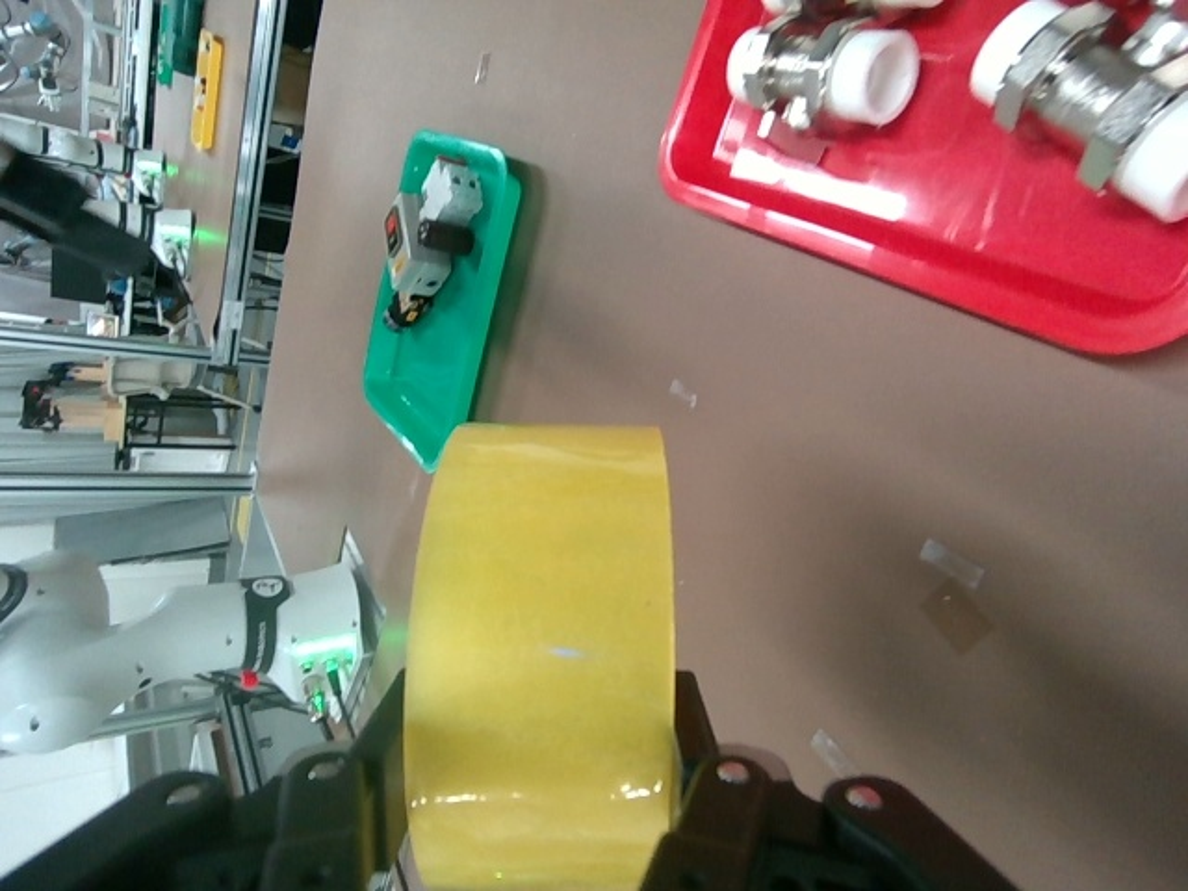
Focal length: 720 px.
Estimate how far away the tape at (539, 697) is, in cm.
13.1
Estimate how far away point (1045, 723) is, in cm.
31.2
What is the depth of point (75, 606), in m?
0.775
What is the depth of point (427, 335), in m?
0.839
